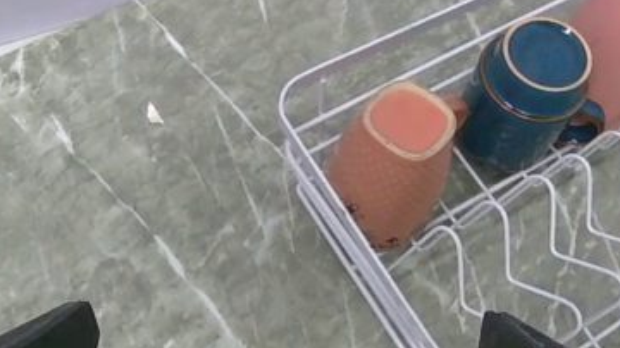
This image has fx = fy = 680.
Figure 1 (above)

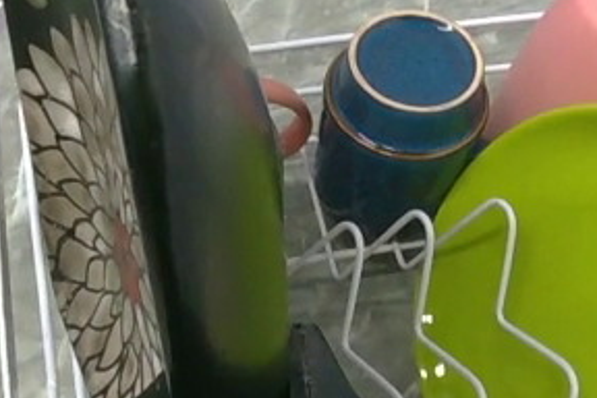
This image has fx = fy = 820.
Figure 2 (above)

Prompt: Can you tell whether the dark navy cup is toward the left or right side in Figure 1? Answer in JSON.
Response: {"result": "right"}

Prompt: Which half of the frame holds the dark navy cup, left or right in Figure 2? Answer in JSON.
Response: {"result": "right"}

